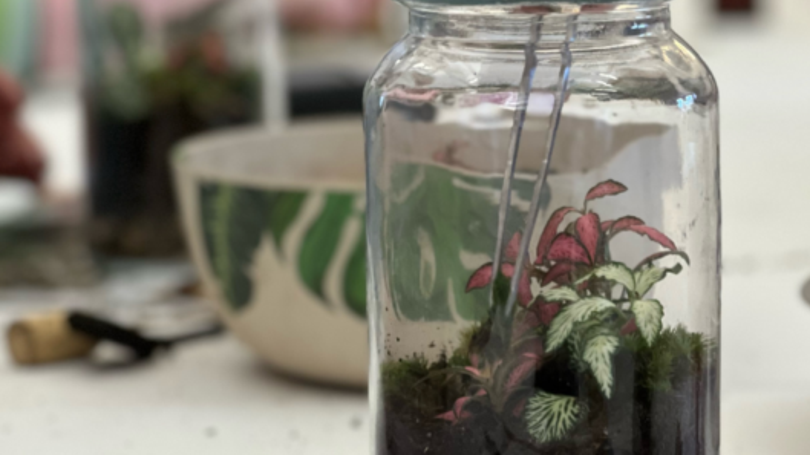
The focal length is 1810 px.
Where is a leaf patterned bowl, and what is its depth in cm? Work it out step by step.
Location: (284, 241)
Edges: (247, 130), (329, 382)
Size in pixels = √((329 − 247)² + (382 − 130)²) = 265 px
Physical size ≈ 11.8 cm
Depth = focal length × physical size / size in pixels = 1810 × 11.8 / 265 = 80.6 cm
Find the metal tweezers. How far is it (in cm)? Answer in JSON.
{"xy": [521, 114], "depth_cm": 65.8}
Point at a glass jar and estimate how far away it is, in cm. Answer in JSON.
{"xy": [172, 63], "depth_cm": 103.5}
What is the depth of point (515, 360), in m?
0.629
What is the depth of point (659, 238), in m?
0.652
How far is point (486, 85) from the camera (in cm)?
65.7
